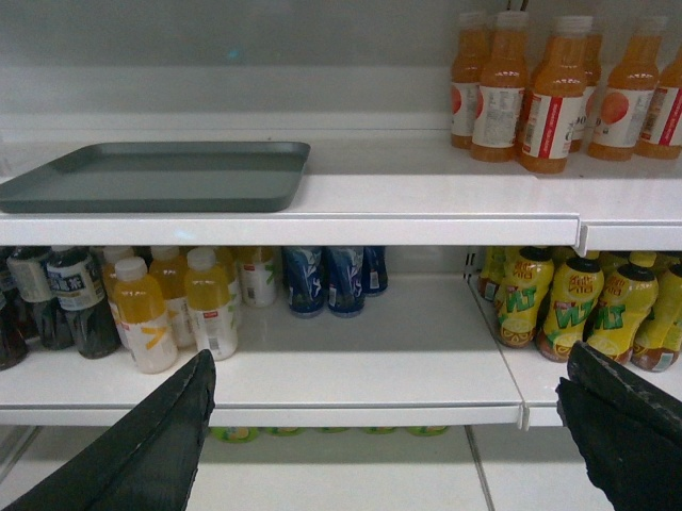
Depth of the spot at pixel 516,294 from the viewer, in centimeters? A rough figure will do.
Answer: 69 centimeters from the camera.
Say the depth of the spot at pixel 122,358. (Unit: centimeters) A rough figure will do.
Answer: Depth: 71 centimeters.
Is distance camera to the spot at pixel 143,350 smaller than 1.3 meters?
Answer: yep
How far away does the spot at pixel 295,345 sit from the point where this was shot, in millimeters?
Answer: The spot at pixel 295,345 sits about 745 millimeters away.
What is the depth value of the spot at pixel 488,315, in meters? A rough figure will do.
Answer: 0.82 meters.
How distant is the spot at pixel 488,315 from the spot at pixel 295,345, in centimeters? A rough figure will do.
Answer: About 37 centimeters.
